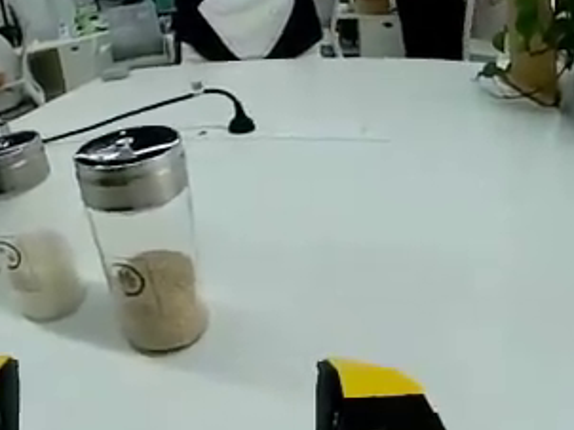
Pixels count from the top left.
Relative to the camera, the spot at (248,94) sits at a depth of 71cm.
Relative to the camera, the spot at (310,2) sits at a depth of 118cm.
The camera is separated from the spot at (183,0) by 114cm.
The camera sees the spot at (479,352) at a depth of 21cm.
